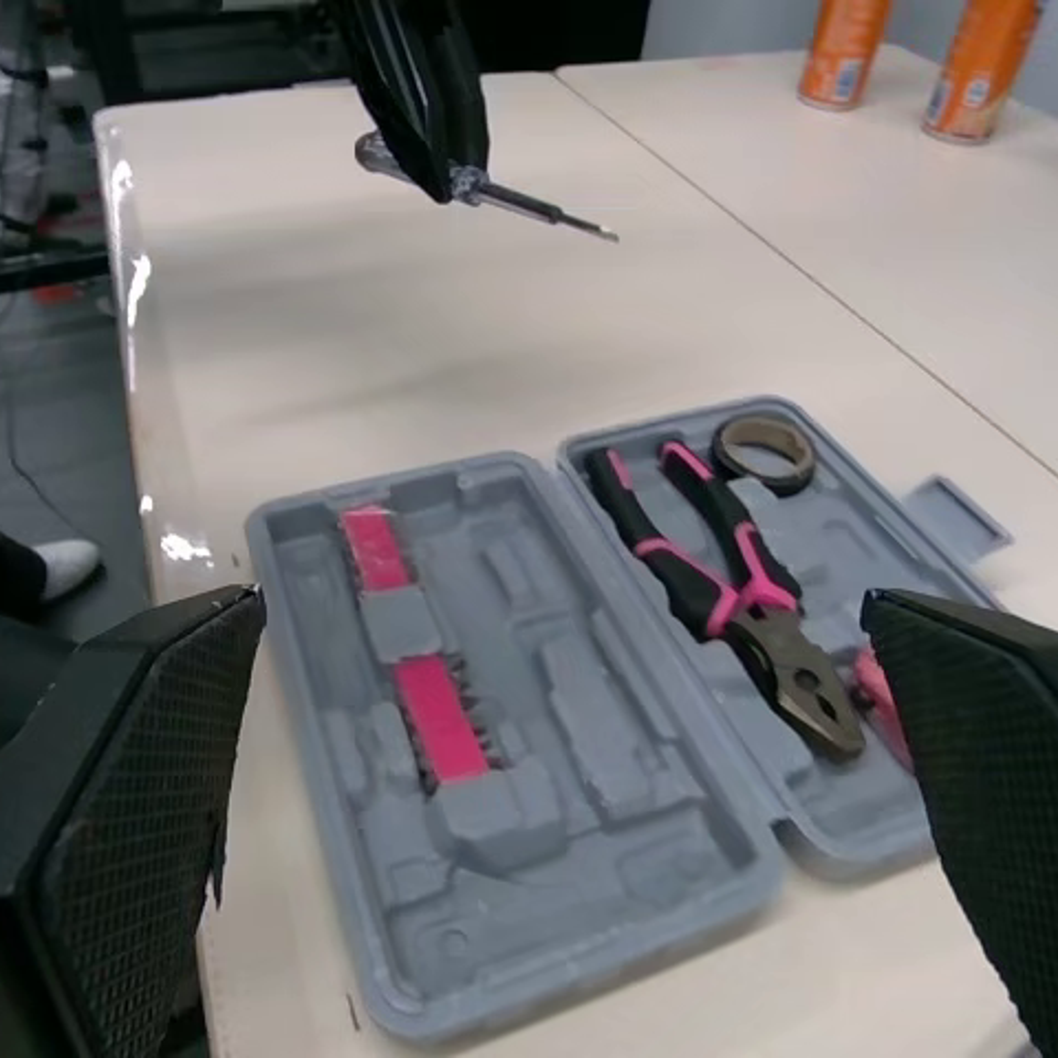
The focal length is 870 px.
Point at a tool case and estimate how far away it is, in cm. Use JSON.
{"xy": [631, 825], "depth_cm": 25.1}
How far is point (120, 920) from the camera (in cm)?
6.3
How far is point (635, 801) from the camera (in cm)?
25.4
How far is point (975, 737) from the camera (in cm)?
8.0
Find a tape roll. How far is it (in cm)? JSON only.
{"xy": [752, 430], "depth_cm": 38.2}
